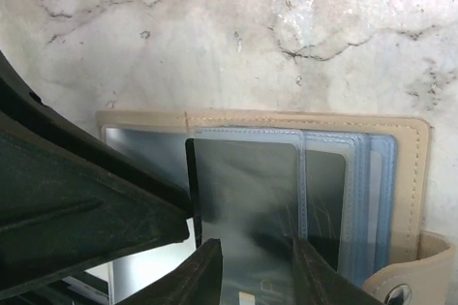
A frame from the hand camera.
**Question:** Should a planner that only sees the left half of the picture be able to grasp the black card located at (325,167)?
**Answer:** no

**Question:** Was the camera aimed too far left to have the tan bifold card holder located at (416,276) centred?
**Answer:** yes

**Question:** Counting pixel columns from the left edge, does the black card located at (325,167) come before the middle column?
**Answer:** no

